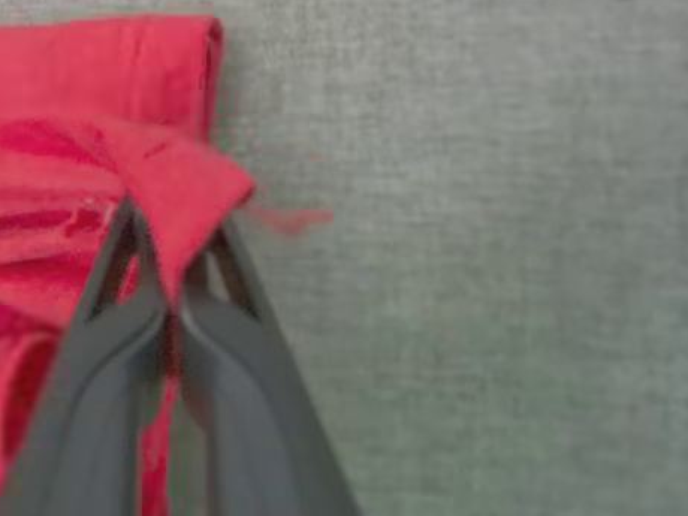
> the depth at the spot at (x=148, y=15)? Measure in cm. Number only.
13.3
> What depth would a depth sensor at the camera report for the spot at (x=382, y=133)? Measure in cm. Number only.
13.4
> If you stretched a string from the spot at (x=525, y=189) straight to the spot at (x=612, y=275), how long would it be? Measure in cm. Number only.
1.9
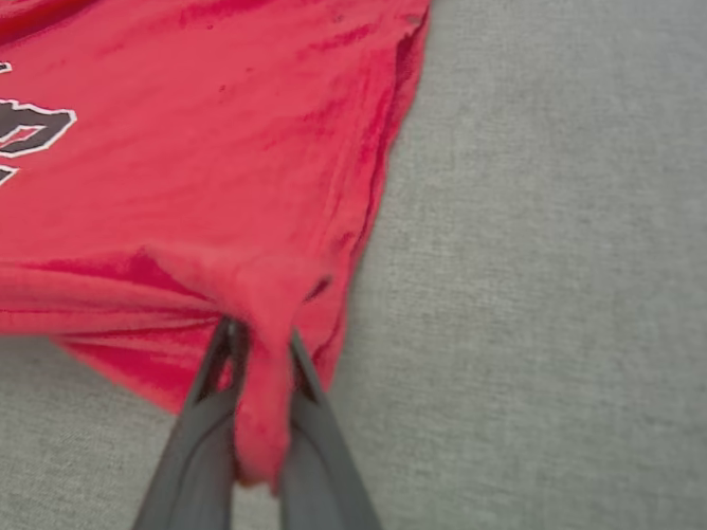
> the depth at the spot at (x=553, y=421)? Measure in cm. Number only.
16.0
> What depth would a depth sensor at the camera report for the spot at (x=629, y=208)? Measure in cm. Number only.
20.4
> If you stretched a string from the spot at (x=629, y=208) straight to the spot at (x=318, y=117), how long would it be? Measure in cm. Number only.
12.0
